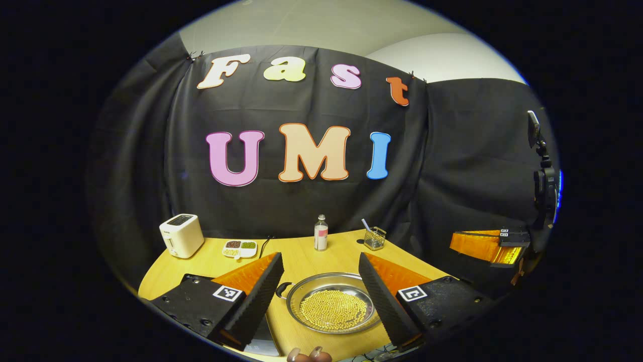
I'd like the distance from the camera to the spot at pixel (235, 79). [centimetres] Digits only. 58.2
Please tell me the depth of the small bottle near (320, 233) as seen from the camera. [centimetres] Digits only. 64.1
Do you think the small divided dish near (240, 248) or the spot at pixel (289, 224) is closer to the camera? small divided dish near (240, 248)
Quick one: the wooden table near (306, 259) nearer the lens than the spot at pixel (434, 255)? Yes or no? Yes.
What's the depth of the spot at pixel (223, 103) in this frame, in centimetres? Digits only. 60.0
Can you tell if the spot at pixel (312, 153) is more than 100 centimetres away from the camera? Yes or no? No.
